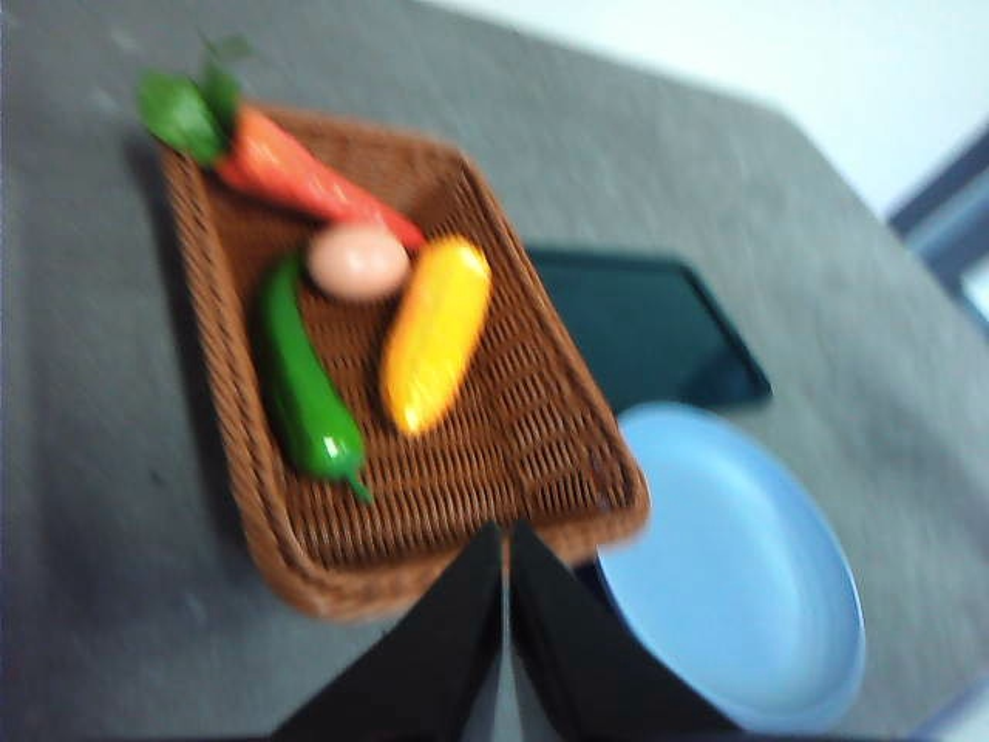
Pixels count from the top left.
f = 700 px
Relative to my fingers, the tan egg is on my left.
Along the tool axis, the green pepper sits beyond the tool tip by 18.1 cm.
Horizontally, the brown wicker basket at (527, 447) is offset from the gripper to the right.
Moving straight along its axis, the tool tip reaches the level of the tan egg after 27.7 cm.
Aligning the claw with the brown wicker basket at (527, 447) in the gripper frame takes 1.1 cm right and 10.6 cm down.
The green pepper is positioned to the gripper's left.
